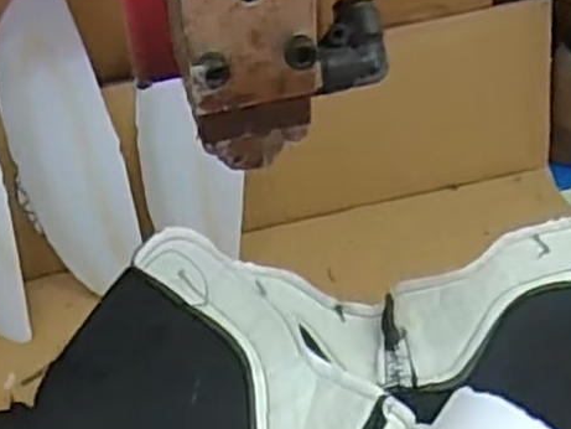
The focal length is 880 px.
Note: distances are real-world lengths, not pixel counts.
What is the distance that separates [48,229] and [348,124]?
0.747ft

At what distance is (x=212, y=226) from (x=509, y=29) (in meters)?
0.248

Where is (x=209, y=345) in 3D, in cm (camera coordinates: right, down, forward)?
(-3.3, 5.8, 38.8)

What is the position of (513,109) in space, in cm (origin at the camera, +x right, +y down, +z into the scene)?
(16.5, -7.6, 64.9)

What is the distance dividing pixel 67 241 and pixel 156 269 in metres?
0.204

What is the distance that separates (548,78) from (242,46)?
0.466m

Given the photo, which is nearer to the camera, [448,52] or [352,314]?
[352,314]

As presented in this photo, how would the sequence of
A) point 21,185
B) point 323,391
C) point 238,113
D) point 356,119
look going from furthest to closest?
point 356,119 → point 21,185 → point 323,391 → point 238,113

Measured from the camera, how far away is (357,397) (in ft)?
1.214

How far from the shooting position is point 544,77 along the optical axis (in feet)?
2.106

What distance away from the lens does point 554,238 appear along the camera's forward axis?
43.0 centimetres

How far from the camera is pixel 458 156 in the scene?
0.663 meters

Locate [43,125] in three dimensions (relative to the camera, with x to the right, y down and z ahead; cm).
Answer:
(-15.5, -5.7, 55.7)

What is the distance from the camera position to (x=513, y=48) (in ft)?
2.054

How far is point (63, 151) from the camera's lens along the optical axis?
0.563 m

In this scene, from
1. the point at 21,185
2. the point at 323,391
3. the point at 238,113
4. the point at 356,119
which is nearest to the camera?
the point at 238,113

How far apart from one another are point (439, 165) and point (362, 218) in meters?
0.072

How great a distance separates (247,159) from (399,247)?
38.7 centimetres

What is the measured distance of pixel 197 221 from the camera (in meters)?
0.587

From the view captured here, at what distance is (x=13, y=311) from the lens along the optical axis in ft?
1.868

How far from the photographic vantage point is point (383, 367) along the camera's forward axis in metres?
0.423

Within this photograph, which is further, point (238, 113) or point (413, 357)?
point (413, 357)
